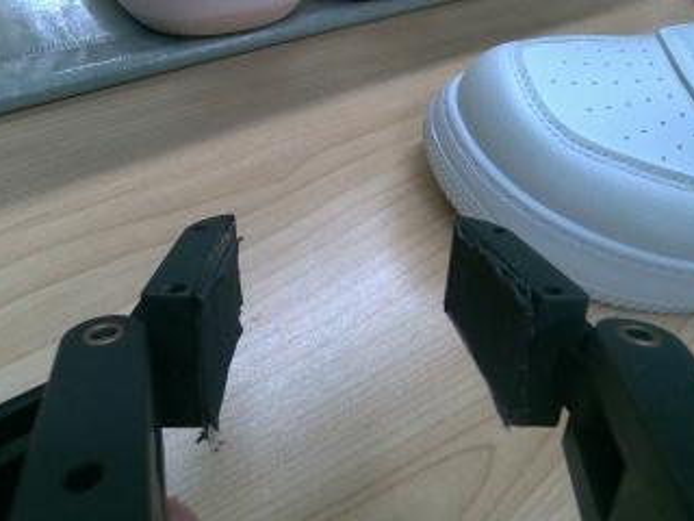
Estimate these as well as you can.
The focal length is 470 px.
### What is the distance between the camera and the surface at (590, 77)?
About 17.2 cm from the camera.

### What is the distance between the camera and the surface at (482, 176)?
About 17.2 cm from the camera.

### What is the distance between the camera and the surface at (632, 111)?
About 16.5 cm from the camera.

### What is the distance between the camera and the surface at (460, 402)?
About 15.6 cm from the camera.

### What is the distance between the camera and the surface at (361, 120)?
About 21.7 cm from the camera.

